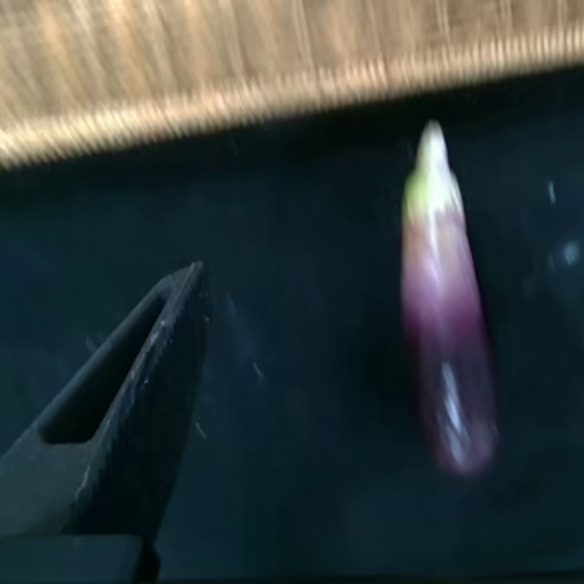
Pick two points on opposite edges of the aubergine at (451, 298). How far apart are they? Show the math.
Actual size ≈ 3.6 cm
Edge pixels: (403, 308), (479, 294)
Size in the image = √((479 − 403)² + (308 − 294)²) = 77 px
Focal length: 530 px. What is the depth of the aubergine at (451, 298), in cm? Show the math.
Depth = focal length × actual size ÷ size in the image = 530 × 3.6 ÷ 77 = 24.8 cm
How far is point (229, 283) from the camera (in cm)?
26.0
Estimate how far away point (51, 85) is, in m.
0.21
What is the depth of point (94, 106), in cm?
21.9
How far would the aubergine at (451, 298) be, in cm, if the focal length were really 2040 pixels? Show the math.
Depth = focal length × actual size ÷ size in the image = 2040 × 3.6 ÷ 77 = 95.4 cm
